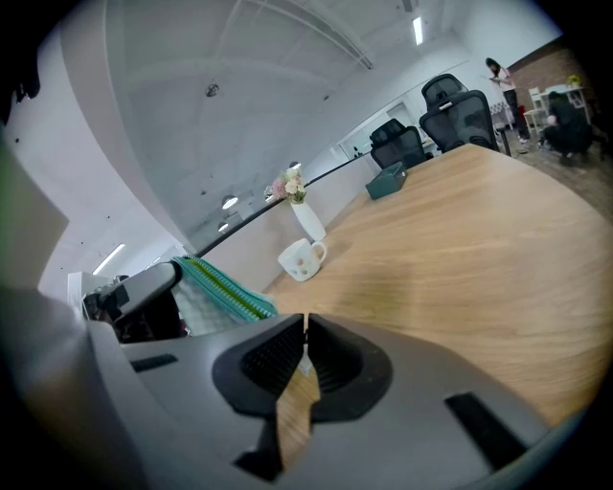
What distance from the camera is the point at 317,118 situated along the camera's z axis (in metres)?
3.922

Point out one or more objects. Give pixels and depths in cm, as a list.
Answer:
- striped pouch (221, 286): 12.1 cm

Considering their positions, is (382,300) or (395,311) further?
(382,300)

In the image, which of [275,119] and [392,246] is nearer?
[392,246]

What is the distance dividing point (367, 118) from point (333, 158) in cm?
193.9

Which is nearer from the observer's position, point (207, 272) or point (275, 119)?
point (207, 272)

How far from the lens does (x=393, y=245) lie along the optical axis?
272 mm

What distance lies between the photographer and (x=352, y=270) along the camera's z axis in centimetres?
29.2

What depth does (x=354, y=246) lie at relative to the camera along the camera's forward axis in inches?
14.86

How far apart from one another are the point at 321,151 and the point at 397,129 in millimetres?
4867

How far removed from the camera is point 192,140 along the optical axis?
7.297 ft

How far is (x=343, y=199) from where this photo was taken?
911mm

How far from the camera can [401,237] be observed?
0.273m

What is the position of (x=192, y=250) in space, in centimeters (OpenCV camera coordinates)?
(-384.5, 33.9, 409.8)

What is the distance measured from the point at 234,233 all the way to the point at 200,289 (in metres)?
0.403

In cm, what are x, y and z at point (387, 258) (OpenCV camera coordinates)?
(15.3, 3.5, 25.1)

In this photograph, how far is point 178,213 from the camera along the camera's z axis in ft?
12.031

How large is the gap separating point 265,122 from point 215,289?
4.492 meters
